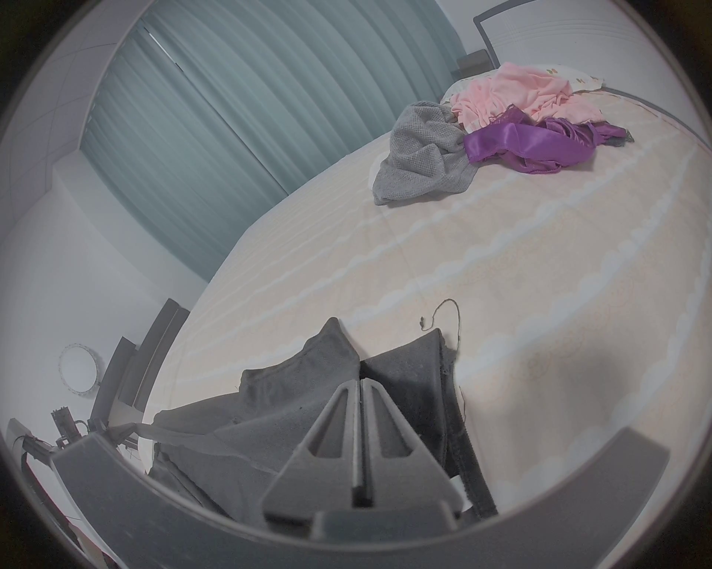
Tell me which of the spot at pixel <354, 165> and the spot at pixel <518, 198> is more distant from the lens.
Answer: The spot at pixel <354, 165>.
what depth is the spot at pixel <454, 401> at
I need it in inches. A rough figure will do.
Answer: 4 inches.
Now determine: the spot at pixel <355, 118> or the spot at pixel <225, 286>, which is farther from the camera?
Answer: The spot at pixel <355, 118>.
How far from the camera would you say the spot at pixel <415, 395> is in inches? A rough figure will do.
Answer: 4 inches.
